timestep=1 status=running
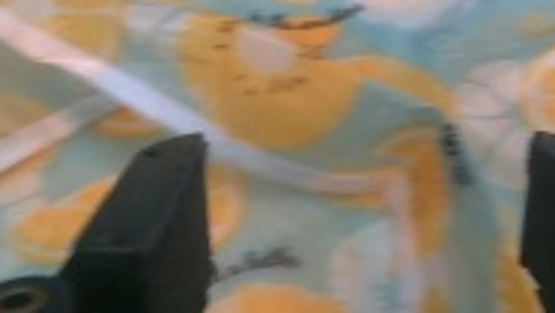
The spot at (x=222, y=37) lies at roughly 19.1 centimetres from the camera.
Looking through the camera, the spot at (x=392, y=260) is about 15.4 centimetres away.
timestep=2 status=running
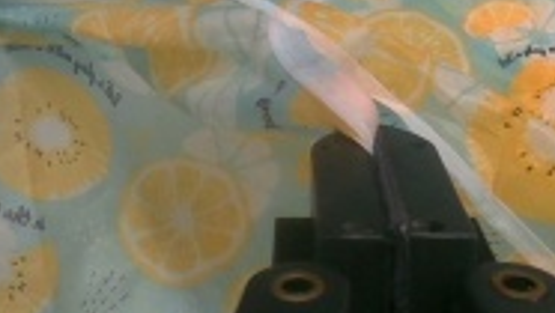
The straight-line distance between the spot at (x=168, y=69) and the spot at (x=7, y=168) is 6.8 centimetres.
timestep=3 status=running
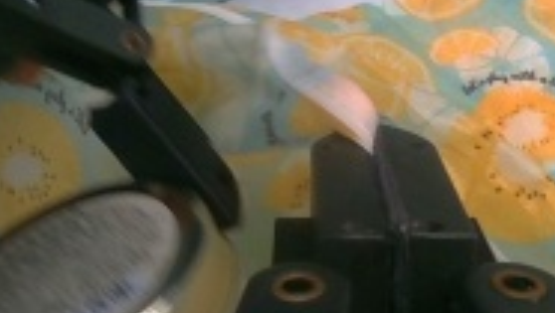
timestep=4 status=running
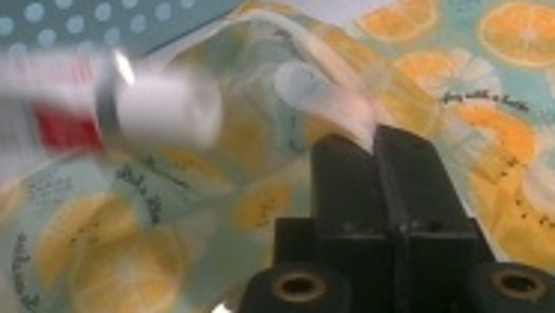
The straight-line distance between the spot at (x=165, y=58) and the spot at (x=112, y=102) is 19.2 centimetres.
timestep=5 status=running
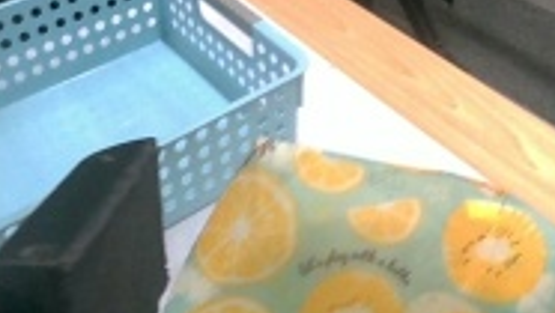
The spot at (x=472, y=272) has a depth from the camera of 28.4 centimetres.
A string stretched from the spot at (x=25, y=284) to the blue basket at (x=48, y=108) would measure 48.8 centimetres.
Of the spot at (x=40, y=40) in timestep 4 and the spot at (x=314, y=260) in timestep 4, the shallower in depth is the spot at (x=314, y=260) in timestep 4.
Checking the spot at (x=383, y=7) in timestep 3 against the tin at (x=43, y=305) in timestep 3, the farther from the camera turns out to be the spot at (x=383, y=7) in timestep 3.
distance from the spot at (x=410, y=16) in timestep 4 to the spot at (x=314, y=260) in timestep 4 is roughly 27.5 centimetres
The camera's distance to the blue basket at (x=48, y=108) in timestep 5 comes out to 52.7 centimetres.
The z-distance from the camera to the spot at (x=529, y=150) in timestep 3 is 25.5 centimetres.
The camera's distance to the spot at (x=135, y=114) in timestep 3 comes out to 13.8 centimetres.
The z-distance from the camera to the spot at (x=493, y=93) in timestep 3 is 27.7 centimetres.
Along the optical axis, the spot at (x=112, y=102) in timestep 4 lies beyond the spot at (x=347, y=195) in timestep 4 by 7.5 centimetres.
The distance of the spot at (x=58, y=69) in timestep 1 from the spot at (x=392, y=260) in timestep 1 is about 10.5 centimetres.
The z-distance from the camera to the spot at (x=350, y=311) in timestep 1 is 15.0 centimetres.
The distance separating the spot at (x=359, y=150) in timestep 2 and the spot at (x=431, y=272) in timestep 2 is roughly 4.5 centimetres.
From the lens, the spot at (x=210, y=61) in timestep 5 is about 53.0 centimetres away.
